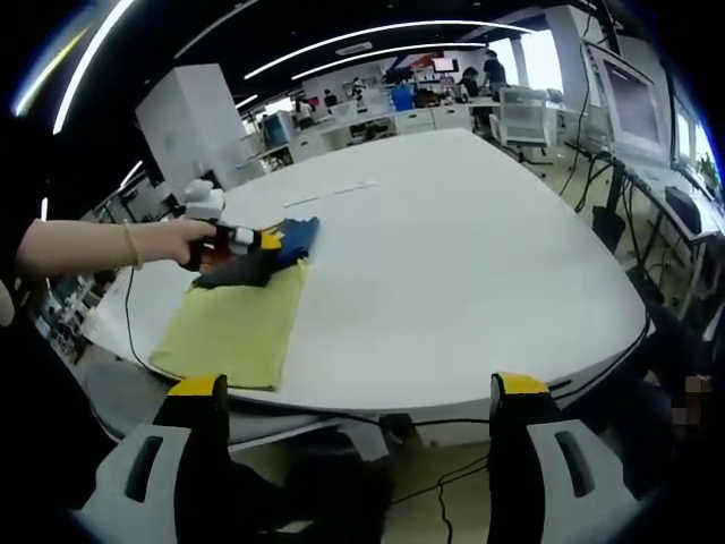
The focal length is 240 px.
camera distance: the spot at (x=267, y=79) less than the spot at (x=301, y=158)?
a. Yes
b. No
b

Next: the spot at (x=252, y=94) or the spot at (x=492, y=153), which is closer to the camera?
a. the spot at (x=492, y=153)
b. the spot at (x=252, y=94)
a

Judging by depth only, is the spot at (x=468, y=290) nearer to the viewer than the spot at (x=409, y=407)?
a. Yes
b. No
b

